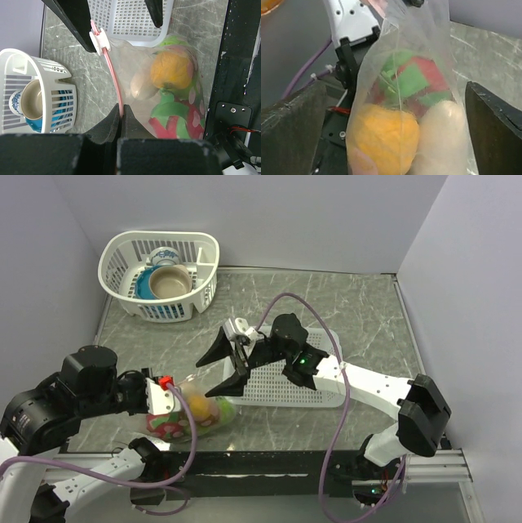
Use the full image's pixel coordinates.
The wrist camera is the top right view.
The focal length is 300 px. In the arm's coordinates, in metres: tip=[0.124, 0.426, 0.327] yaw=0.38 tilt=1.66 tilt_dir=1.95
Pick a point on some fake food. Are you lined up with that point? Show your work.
Fake food: at (384, 140)
Going straight down, the gripper lands at: (394, 170)
Offset right in the image ~ -0.007 m
Offset up in the image ~ 0.014 m
Image right, in the arm's axes = (cos(yaw), sin(yaw)) = (cos(0.38), sin(0.38)) = (0.929, 0.371)
Image up, in the arm's axes = (-sin(yaw), cos(yaw)) = (-0.371, 0.929)
Move = offset right * image right + offset up * image up = -0.007 * (0.929, 0.371) + 0.014 * (-0.371, 0.929) = (-0.012, 0.010) m
Goal = tip + move = (0.124, 0.426) + (-0.012, 0.010) = (0.112, 0.436) m
Distance to move = sqrt((-0.012)**2 + 0.010**2) = 0.016 m
Lined up (within 0.02 m)? 0.016 < 0.02, so yes
